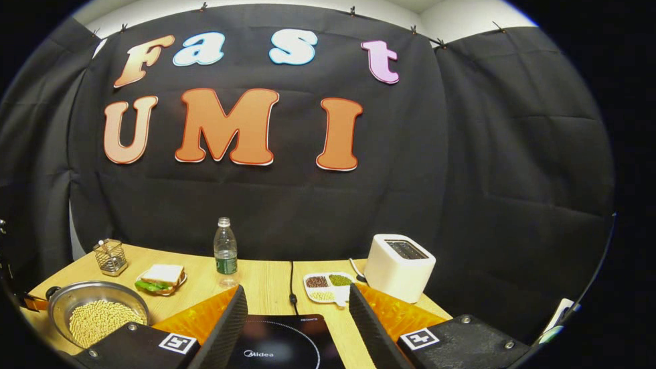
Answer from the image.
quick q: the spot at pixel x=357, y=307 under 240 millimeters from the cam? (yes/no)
Yes.
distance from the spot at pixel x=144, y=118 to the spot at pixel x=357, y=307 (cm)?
90.5 centimeters.
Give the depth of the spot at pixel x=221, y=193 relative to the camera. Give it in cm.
67.4 centimeters.
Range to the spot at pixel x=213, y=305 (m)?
0.097 meters.
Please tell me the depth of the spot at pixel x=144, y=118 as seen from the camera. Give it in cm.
54.5 centimeters.
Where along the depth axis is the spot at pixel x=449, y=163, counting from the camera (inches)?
34.8 inches.
